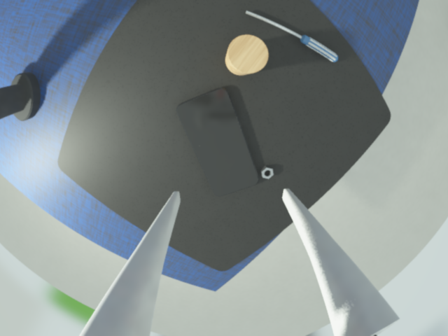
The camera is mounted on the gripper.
The segment joining the screwdriver located at (304, 40) and the spot at pixel (179, 279) has a length of 20.4 inches.
The distance from the camera to the spot at pixel (313, 40) is 7.5 inches.
Depth-wise, of the cylinder located at (246, 55) and the nut located at (268, 174), the nearer is the cylinder.
The distance of the nut located at (268, 174) from the cylinder located at (246, 55) is about 6.7 inches.
